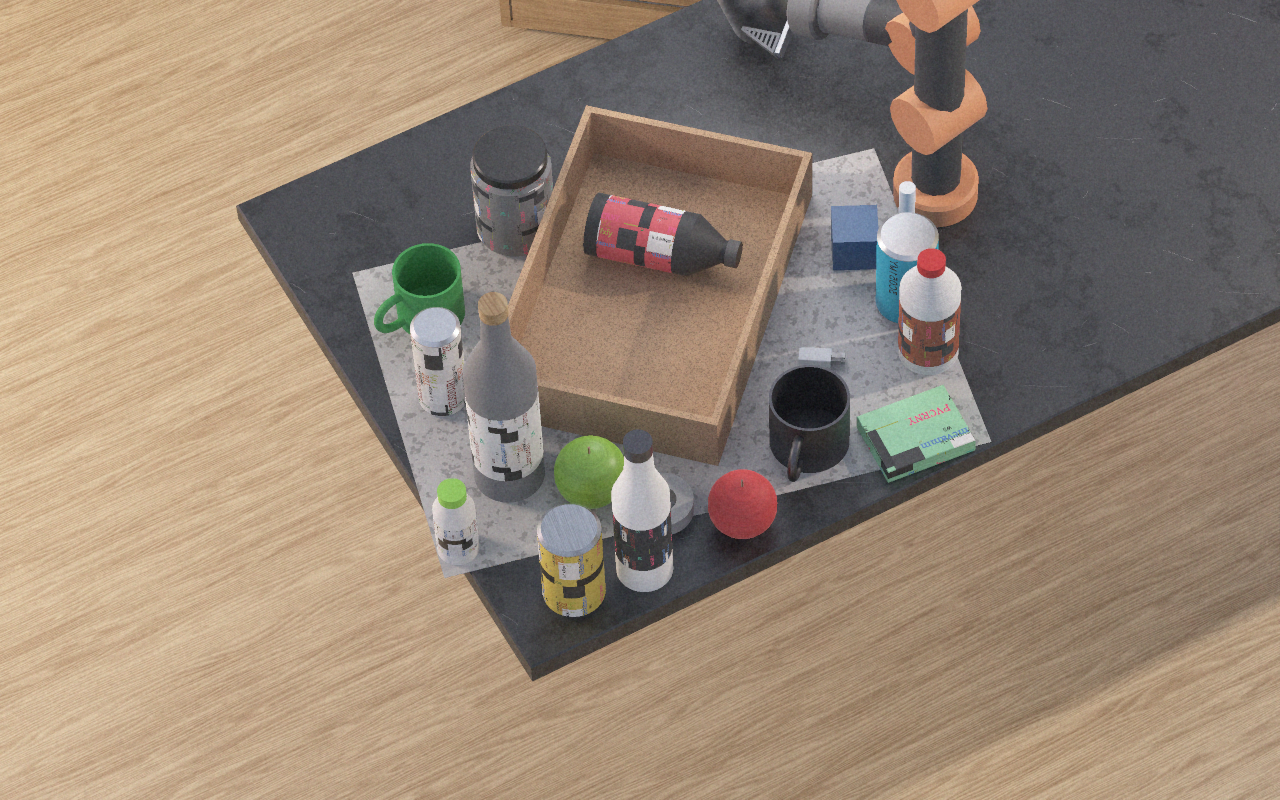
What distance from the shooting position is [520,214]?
15.540ft

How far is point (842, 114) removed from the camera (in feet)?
16.10

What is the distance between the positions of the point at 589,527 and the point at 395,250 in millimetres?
522

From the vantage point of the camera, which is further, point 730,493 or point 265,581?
point 265,581

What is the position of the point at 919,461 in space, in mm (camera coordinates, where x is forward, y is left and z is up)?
(4603, -296, -65)

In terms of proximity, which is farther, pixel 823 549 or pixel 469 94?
pixel 469 94

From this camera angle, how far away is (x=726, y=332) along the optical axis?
4.73 m

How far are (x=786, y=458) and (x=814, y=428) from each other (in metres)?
0.07

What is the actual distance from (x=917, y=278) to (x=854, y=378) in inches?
6.19

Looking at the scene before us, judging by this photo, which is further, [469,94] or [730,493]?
[469,94]

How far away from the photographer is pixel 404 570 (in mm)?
5396

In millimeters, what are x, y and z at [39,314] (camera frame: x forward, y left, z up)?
(5646, 780, 111)

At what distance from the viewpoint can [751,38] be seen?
4.88 m

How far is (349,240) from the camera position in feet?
15.83

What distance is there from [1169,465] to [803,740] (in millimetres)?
610

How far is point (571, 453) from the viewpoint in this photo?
456.4cm

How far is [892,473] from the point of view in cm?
460.0
